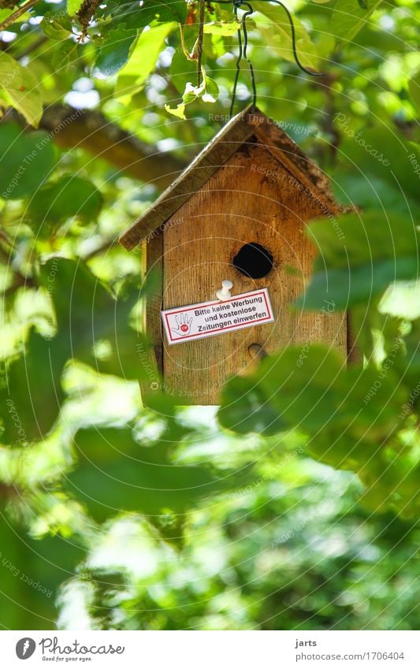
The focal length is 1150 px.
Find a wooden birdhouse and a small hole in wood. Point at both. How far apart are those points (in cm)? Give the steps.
Wooden birdhouse: at (239, 252), depth ≈ 89.1 cm
Small hole in wood: at (253, 261), depth ≈ 89.4 cm
Offset in the image plane ≈ 1.3 cm
Depth offset = 89.4 - 89.1 = 0.3 cm
Straight-line distance = √(offset in the image plane² + depth offset²) = √(1.3² + 0.3²) = 1.3 cm
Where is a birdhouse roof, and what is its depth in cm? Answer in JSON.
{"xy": [217, 157], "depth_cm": 85.8}
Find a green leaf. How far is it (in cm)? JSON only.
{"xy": [138, 477], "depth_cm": 60.7}
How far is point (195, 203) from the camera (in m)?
0.882
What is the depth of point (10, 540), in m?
0.667
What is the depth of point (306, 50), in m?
0.982
